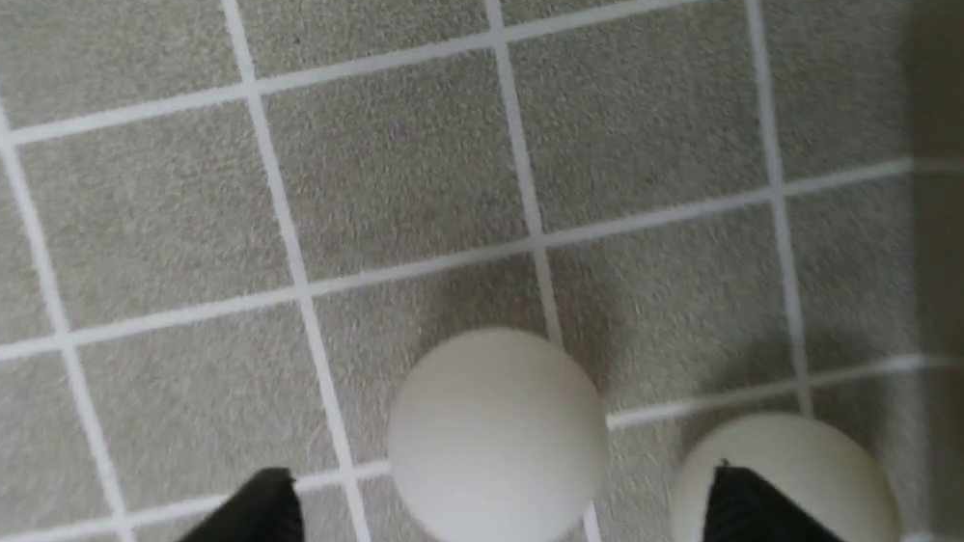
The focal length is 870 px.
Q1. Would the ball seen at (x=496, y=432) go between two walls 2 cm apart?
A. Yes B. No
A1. B. No

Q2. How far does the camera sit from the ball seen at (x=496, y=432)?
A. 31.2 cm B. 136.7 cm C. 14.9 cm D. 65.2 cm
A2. C. 14.9 cm

